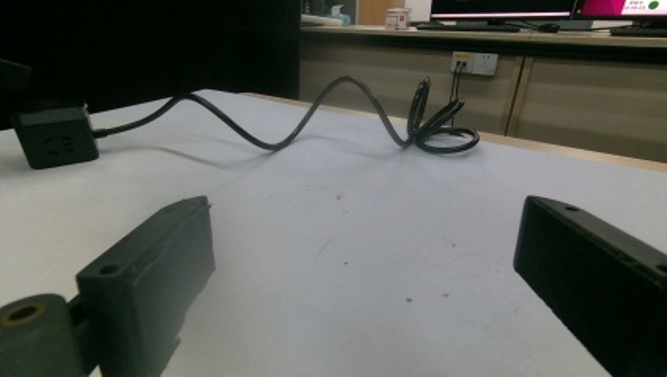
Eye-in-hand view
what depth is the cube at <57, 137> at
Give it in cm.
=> Looking through the camera, the cube at <57, 137> is about 33.6 cm away.
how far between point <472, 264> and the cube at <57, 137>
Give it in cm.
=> The Euclidean distance from point <472, 264> to the cube at <57, 137> measures 39.3 cm.
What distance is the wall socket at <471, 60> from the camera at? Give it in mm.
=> The estimated depth of the wall socket at <471, 60> from the camera is 1306 mm.
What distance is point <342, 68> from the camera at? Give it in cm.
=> Measured from the camera, point <342, 68> is 163.5 cm away.
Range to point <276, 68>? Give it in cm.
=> The z-distance from the camera to point <276, 68> is 138.3 cm.
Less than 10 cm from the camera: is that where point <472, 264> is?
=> no
